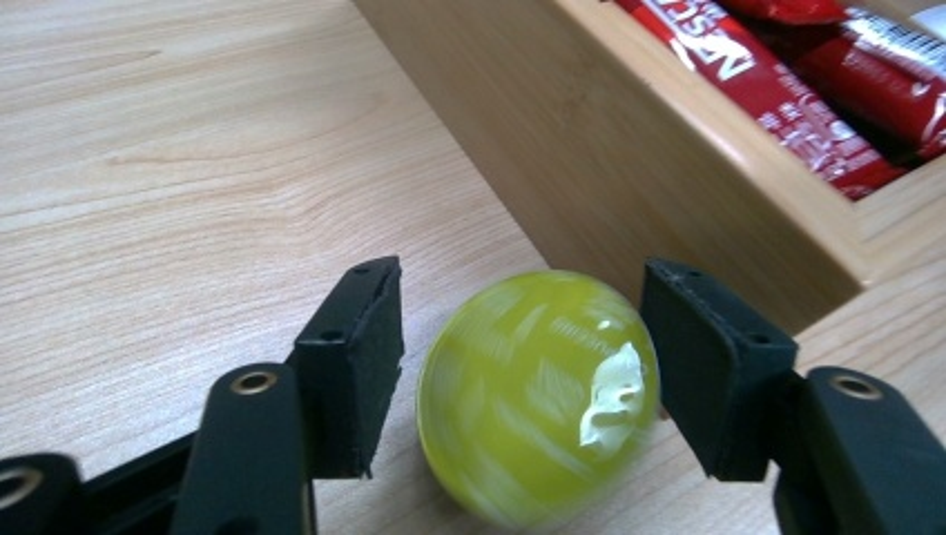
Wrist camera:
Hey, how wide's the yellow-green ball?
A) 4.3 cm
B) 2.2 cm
A
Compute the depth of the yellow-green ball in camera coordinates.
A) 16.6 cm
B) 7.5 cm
B
